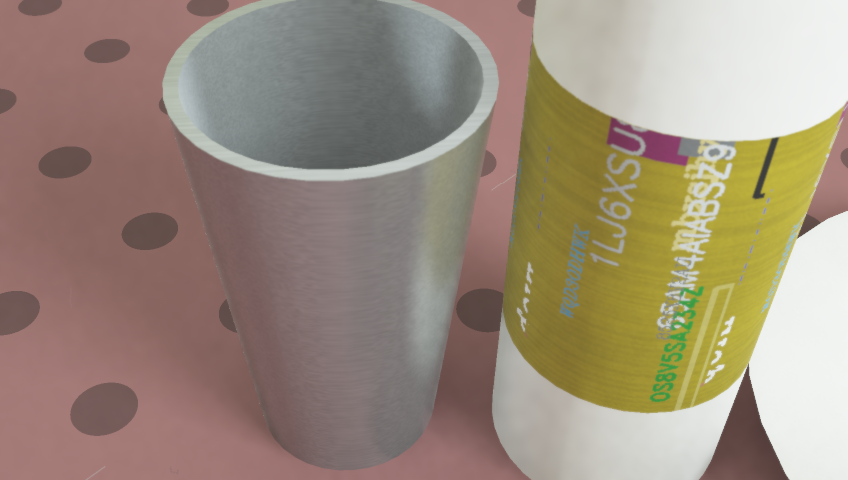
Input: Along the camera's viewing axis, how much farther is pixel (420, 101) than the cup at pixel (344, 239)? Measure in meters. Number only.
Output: 0.043
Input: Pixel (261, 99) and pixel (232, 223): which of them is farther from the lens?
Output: pixel (261, 99)
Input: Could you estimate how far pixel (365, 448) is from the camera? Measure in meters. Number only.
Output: 0.244
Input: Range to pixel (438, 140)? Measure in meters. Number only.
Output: 0.228
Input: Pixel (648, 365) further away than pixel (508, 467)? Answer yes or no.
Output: No.
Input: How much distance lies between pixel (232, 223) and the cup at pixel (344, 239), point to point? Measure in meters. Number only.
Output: 0.023
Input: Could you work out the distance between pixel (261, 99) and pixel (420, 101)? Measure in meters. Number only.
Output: 0.036
